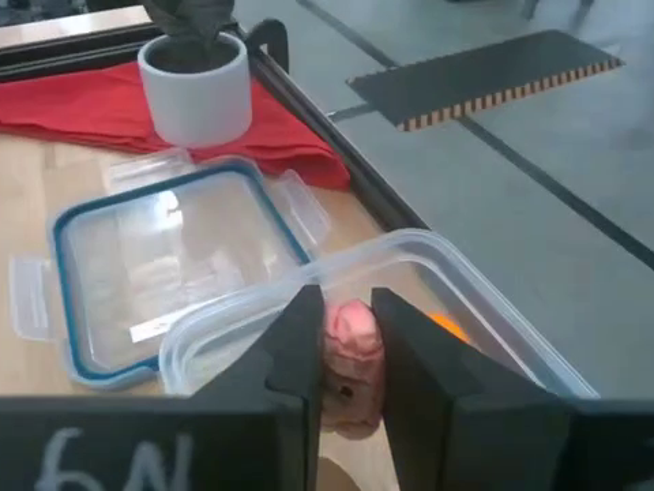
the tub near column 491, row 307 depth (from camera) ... 239 mm.
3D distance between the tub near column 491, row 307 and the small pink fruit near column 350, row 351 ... 170 mm.
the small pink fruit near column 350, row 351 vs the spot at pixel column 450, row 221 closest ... The small pink fruit near column 350, row 351.
